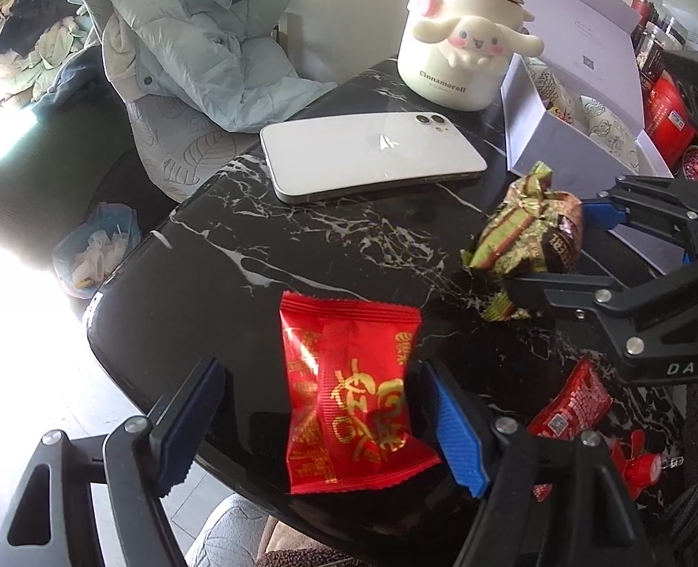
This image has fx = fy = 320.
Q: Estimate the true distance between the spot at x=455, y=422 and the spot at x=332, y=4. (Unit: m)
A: 0.887 metres
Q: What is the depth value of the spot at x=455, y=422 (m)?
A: 0.085 metres
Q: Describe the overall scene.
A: Black gripper jaws with blue pads reach over a dark marbled table holding a white phone, wrapped snacks, a Cinnamoroll container and a pale box. Pale clothing is piled beside the table, and a bin lined with a plastic bag sits on the floor. Bright light comes in from the left.
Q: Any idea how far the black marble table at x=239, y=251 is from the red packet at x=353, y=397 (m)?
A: 0.091 metres
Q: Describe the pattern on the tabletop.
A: The tabletop is glossy black with white, marble-like veins running across it.
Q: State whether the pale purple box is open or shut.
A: The pale purple box is open, with wrapped items visible inside.
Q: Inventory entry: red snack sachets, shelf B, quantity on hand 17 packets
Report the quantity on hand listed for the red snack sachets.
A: The quantity on hand is 17 packets.
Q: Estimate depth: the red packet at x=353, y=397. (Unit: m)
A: 0.098 metres
